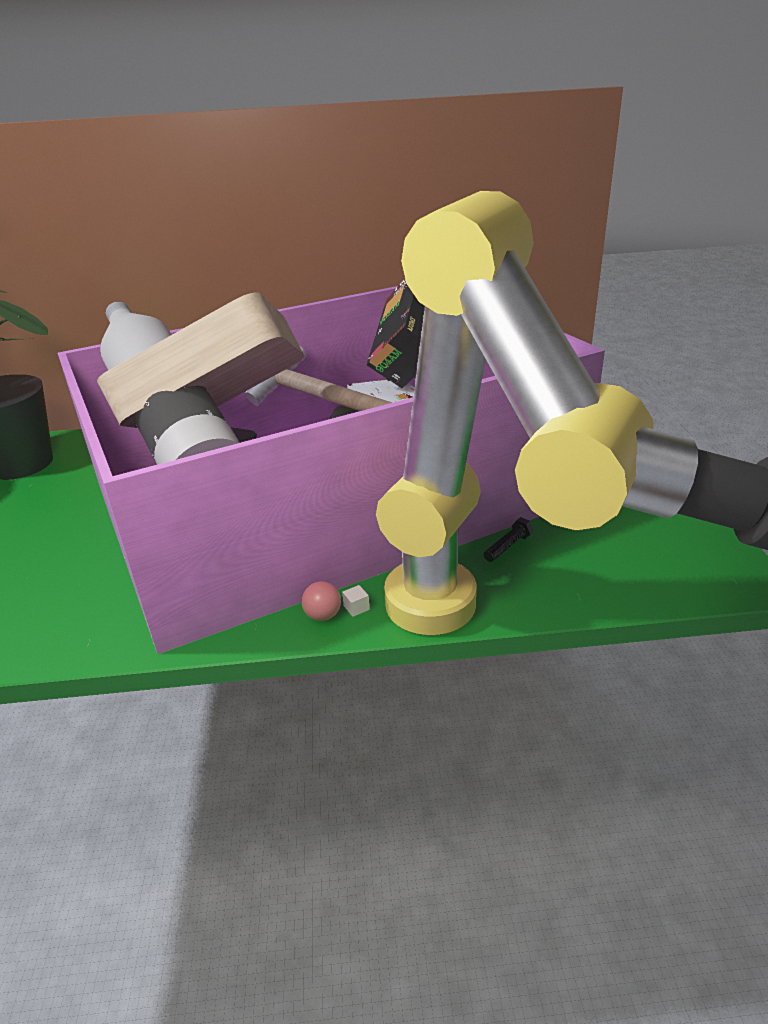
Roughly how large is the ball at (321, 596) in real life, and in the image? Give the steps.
True size ≈ 4.2 cm
Endpoints: (321, 582), (321, 620)
Size in the image = 620 − 582 = 38 px
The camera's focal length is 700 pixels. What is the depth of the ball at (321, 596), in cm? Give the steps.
Distance = focal length × true size / size in the image = 700 × 4.2 / 38 = 77.4 cm
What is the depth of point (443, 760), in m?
1.62
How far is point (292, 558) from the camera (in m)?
0.79
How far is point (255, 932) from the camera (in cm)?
132.6
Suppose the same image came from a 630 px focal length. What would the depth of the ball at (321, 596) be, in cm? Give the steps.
Distance = focal length × true size / size in the image = 630 × 4.2 / 38 = 69.6 cm
